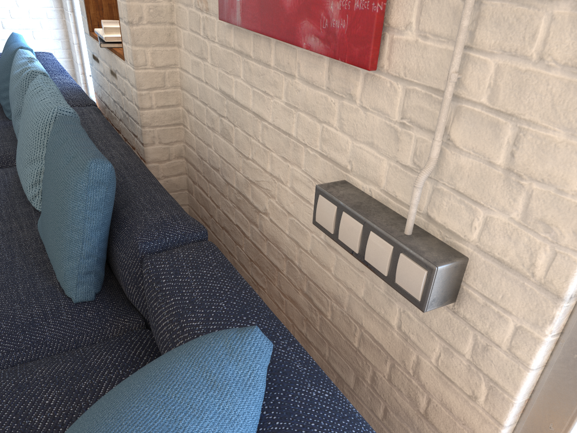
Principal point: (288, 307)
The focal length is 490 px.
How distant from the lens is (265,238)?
64.5 inches

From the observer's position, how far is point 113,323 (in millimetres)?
1431

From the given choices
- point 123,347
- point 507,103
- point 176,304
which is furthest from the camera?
point 123,347

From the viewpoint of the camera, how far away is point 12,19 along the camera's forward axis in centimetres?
379

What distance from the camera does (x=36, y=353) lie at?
134cm

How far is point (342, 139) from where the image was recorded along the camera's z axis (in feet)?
3.71

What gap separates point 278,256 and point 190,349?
2.50 feet

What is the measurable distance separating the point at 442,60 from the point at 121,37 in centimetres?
157

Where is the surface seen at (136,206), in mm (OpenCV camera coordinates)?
(-455, -305, 1467)

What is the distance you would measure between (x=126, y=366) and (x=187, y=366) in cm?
47

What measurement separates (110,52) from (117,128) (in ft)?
1.20

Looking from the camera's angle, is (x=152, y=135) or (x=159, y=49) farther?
(x=152, y=135)

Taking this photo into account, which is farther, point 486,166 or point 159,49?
point 159,49

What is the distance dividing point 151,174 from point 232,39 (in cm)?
52

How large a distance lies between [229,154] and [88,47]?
1416 millimetres

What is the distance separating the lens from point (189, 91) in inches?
75.4

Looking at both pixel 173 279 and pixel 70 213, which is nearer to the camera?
pixel 173 279

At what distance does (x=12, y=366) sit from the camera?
1.31m

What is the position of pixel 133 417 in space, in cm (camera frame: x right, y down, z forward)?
(-24, 17, 76)

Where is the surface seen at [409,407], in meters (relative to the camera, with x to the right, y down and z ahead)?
(0.29, 0.24, 1.17)

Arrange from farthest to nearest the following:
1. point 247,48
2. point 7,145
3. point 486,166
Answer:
point 7,145, point 247,48, point 486,166

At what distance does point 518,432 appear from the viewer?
0.94 m

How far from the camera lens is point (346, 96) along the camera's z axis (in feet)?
3.54
